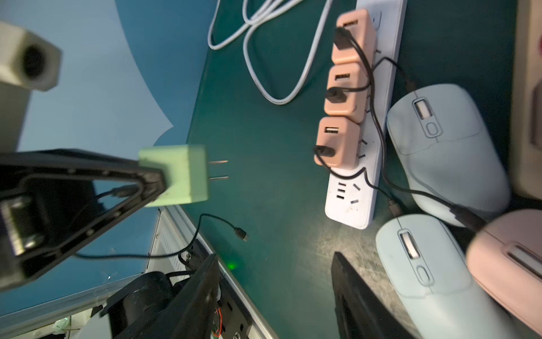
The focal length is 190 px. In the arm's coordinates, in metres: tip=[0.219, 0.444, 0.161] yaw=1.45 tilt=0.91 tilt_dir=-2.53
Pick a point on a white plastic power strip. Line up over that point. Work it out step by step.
White plastic power strip: at (351, 198)
Spot straight below the gripper: (360, 230)
Error right in the image ~ 0.000 m
Error up in the image ~ 0.032 m
Image right, in the arm's axes = (cos(yaw), sin(yaw)) = (cos(1.45), sin(1.45)) = (0.121, 0.993)
Image up, in the arm's axes = (-sin(yaw), cos(yaw)) = (-0.993, 0.121)
Move = error right * image right + error up * image up = 0.000 * (0.121, 0.993) + 0.032 * (-0.993, 0.121) = (-0.032, 0.004) m
New position = tip + move = (0.219, 0.444) + (-0.032, 0.004) = (0.187, 0.448) m
Length of the move = sqrt((-0.032)**2 + 0.004**2) = 0.032 m
Lined up before the move (within 0.02 m)? 0.032 >= 0.02, so no
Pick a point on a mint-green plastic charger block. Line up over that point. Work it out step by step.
Mint-green plastic charger block: at (181, 160)
Spot straight below the gripper: (360, 230)
Error right in the image ~ -0.060 m
Error up in the image ~ 0.055 m
Image right, in the arm's axes = (cos(yaw), sin(yaw)) = (cos(1.45), sin(1.45)) = (0.121, 0.993)
Image up, in the arm's axes = (-sin(yaw), cos(yaw)) = (-0.993, 0.121)
Move = error right * image right + error up * image up = -0.060 * (0.121, 0.993) + 0.055 * (-0.993, 0.121) = (-0.062, -0.053) m
New position = tip + move = (0.219, 0.444) + (-0.062, -0.053) = (0.157, 0.391) m
Length of the move = sqrt((-0.062)**2 + (-0.053)**2) = 0.082 m
Lined up before the move (within 0.02 m)? 0.082 >= 0.02, so no
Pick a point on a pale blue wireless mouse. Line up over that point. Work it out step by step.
Pale blue wireless mouse: at (437, 131)
Spot straight below the gripper: (360, 230)
Error right in the image ~ 0.072 m
Error up in the image ~ 0.082 m
Image right, in the arm's axes = (cos(yaw), sin(yaw)) = (cos(1.45), sin(1.45)) = (0.121, 0.993)
Image up, in the arm's axes = (-sin(yaw), cos(yaw)) = (-0.993, 0.121)
Move = error right * image right + error up * image up = 0.072 * (0.121, 0.993) + 0.082 * (-0.993, 0.121) = (-0.073, 0.081) m
New position = tip + move = (0.219, 0.444) + (-0.073, 0.081) = (0.146, 0.525) m
Length of the move = sqrt((-0.073)**2 + 0.081**2) = 0.109 m
Lined up before the move (within 0.02 m)? 0.109 >= 0.02, so no
